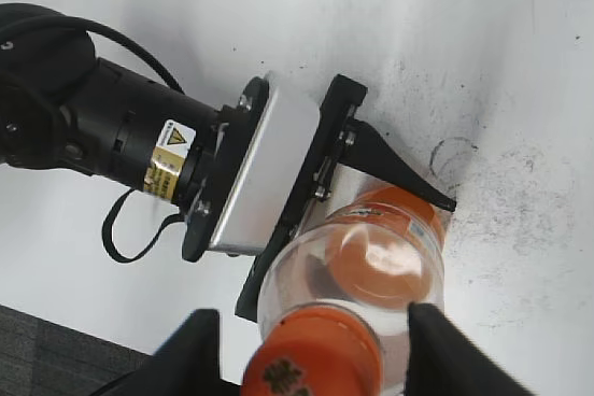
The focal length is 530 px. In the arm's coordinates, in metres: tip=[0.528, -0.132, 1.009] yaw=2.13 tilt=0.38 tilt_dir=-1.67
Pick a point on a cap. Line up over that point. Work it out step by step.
Cap: at (311, 393)
Going straight down, the gripper lands at: (313, 348)
Offset right in the picture: about 0.004 m
Offset up in the picture: about -0.003 m
Picture right, in the arm's axes = (cos(yaw), sin(yaw)) = (cos(2.13), sin(2.13)) = (-0.531, 0.848)
Picture up, in the arm's axes = (-sin(yaw), cos(yaw)) = (-0.848, -0.531)
Move = offset right * picture right + offset up * picture up = 0.004 * (-0.531, 0.848) + (-0.003) * (-0.848, -0.531) = (0.000, 0.005) m
Target = tip + move = (0.528, -0.132) + (0.000, 0.005) = (0.528, -0.127) m
Distance to move = sqrt(0.000^2 + 0.005^2) = 0.005 m
Lined up before moving (within 0.02 m)? 0.005 < 0.02, so yes
